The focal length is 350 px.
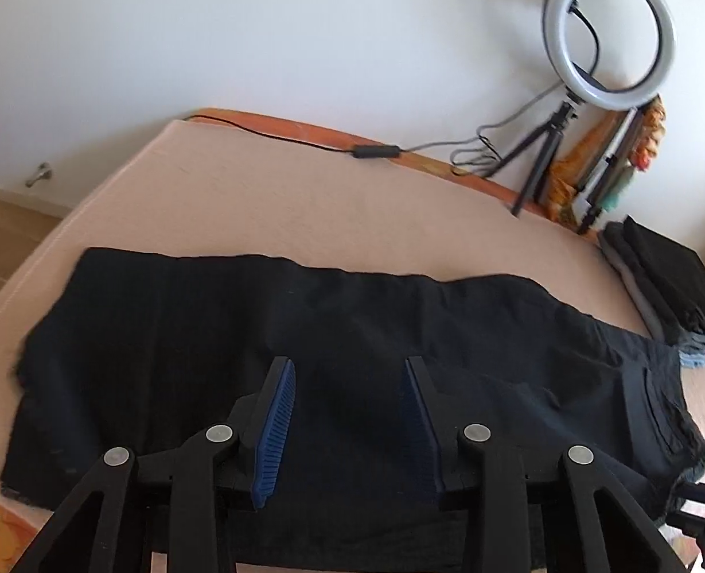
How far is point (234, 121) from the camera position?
474 millimetres

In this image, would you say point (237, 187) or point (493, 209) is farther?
point (493, 209)

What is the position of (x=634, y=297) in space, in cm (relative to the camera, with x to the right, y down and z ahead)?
(45.6, 2.2, 43.6)

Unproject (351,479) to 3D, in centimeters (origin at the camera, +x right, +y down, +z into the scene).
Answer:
(0.0, 10.6, 17.4)

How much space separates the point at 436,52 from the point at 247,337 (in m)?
0.48

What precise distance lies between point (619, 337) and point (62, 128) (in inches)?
40.35

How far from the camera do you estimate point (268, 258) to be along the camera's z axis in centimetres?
26.4

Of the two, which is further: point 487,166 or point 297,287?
point 487,166

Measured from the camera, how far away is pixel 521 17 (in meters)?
0.37

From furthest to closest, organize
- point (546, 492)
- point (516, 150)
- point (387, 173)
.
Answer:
point (516, 150) → point (387, 173) → point (546, 492)

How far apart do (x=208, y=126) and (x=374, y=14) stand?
0.29 m

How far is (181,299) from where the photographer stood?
22.2cm

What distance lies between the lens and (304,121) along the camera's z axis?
0.53 meters

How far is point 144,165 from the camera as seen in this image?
336 millimetres

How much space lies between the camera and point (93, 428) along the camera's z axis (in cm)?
14.8

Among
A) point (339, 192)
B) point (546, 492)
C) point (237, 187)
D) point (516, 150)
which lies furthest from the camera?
point (516, 150)

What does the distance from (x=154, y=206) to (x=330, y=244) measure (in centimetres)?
17.6

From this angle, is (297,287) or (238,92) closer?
(297,287)

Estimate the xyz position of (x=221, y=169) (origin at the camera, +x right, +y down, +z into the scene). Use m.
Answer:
(-0.148, -0.131, 0.364)

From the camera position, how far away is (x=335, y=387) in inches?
8.26

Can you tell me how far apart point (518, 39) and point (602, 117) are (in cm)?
21.1

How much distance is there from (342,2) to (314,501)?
0.57 metres

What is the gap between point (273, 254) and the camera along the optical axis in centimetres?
29.2
